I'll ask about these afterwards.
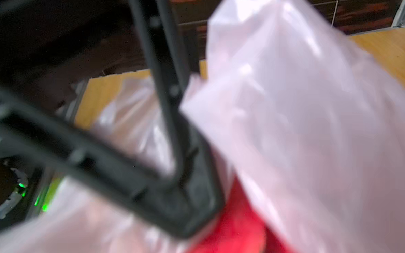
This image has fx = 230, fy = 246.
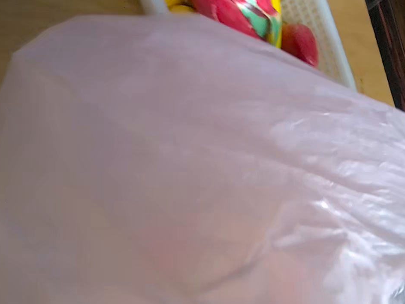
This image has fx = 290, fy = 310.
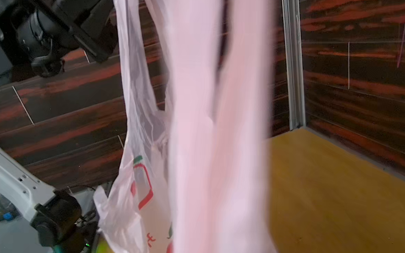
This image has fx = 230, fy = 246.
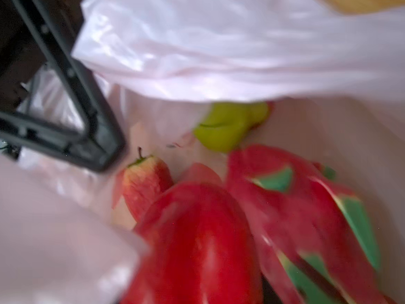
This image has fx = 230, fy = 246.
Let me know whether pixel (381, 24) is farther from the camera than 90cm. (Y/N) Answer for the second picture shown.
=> N
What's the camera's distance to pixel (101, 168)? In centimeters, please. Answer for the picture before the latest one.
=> About 80.6cm from the camera.
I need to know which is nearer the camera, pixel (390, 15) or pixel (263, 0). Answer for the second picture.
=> Should be pixel (263, 0).
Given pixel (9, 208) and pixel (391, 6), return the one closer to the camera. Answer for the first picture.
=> Closer: pixel (9, 208)
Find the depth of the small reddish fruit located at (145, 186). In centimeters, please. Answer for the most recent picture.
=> Looks like 23.0cm.
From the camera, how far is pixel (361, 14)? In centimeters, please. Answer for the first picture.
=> Somewhere near 50.4cm.
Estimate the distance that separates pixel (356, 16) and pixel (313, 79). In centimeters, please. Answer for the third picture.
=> 23.7cm or so.
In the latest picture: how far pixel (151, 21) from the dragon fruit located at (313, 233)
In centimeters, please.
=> I get 12.7cm.
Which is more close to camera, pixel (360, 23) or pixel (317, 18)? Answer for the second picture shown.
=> It's pixel (317, 18).
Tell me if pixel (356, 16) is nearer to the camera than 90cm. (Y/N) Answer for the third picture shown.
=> Y
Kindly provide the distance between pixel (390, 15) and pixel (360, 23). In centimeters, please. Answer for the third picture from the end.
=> Close to 10.3cm.
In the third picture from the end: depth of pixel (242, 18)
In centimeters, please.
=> Around 33.1cm.
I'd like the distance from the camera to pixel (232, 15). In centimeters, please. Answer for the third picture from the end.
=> About 33.0cm.
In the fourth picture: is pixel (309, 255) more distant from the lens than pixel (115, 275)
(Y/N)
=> Y
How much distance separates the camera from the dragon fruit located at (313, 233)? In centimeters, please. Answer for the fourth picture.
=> Its depth is about 13.3cm.
